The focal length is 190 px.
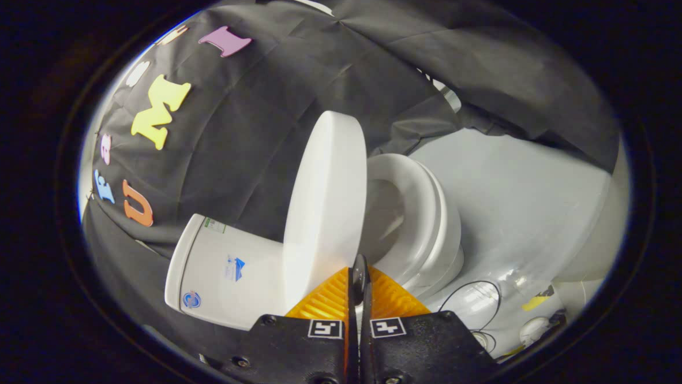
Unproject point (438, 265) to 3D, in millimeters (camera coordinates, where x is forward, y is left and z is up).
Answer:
(221, -138, -121)

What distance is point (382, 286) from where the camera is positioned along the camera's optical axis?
10.5 cm

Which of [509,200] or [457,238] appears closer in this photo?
[457,238]

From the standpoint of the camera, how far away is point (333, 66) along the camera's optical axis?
2.219 feet

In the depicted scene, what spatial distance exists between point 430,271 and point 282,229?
112.4 centimetres

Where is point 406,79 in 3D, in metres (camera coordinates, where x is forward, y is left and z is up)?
(0.709, -0.306, 0.641)

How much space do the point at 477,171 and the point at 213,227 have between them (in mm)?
1004

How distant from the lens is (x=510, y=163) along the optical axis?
0.489 metres

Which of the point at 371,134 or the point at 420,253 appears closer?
the point at 420,253

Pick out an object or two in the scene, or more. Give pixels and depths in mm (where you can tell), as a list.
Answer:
- thin black cable [499,302]
- white toilet lid [325,209]
- tank [224,272]: 357 mm
- glossy white floor [519,198]
- bowl [447,256]: 228 mm
- seat [412,215]

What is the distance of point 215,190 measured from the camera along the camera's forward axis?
0.866 metres

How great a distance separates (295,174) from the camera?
1.005 metres

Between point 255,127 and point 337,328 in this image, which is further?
point 255,127

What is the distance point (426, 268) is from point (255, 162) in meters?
0.925

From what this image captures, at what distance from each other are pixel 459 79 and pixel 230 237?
37.86 inches

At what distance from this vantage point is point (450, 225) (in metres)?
0.228

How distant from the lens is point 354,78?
2.390 feet

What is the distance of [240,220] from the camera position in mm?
1044
